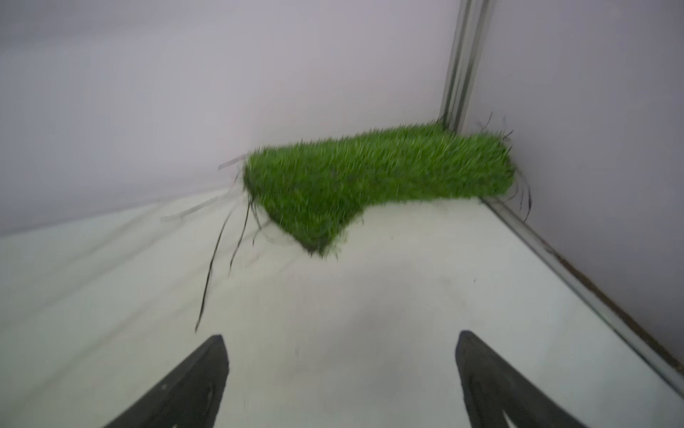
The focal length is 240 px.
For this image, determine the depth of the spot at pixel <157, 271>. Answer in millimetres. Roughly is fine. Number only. 271
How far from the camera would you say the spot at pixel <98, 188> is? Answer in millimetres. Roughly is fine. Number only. 360
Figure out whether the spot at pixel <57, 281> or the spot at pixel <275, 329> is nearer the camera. spot at pixel <275, 329>
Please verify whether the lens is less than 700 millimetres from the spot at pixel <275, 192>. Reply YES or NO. YES
